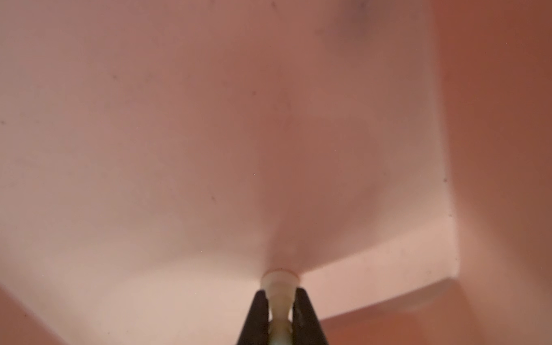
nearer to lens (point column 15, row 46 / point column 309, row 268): Point column 15, row 46
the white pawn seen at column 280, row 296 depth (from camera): 10.0 cm
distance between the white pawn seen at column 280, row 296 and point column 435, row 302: 6.5 cm
